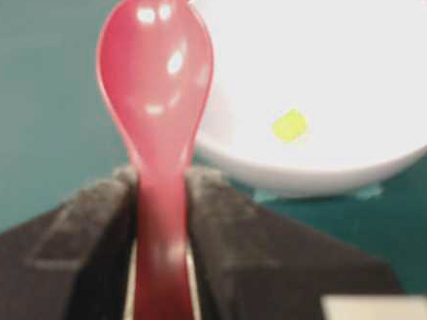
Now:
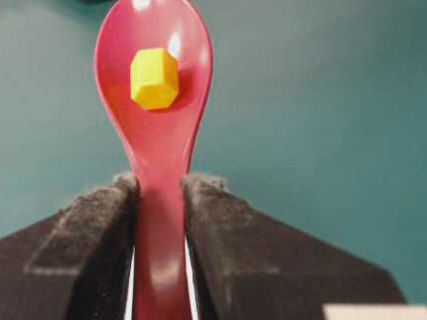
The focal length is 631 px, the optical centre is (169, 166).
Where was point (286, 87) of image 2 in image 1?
out of view
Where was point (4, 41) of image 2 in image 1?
out of view
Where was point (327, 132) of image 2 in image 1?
out of view
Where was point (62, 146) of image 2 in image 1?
out of view
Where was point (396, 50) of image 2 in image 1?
out of view
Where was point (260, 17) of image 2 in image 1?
out of view
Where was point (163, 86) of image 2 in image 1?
moved
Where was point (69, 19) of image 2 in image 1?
out of view
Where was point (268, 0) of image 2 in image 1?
out of view
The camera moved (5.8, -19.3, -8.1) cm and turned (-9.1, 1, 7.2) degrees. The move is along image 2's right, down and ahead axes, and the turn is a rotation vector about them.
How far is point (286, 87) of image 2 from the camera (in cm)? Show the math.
Same point in image 1: out of view, so can't triangulate
Depth by eye ≈ 53.7 cm
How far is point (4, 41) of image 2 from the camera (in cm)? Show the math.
Same point in image 1: out of view, so can't triangulate
Depth by eye ≈ 61.8 cm
